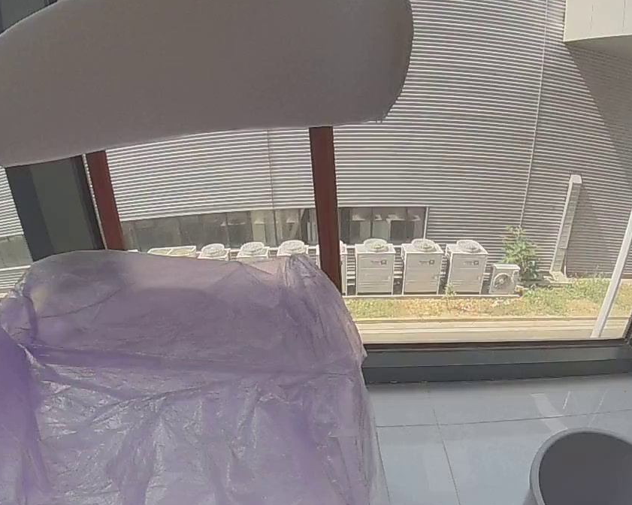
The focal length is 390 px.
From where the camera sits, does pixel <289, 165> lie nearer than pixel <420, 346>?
yep
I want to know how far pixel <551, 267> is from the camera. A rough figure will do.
88 cm
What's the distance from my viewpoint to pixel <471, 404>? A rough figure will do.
81 cm
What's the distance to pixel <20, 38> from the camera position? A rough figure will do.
29 cm
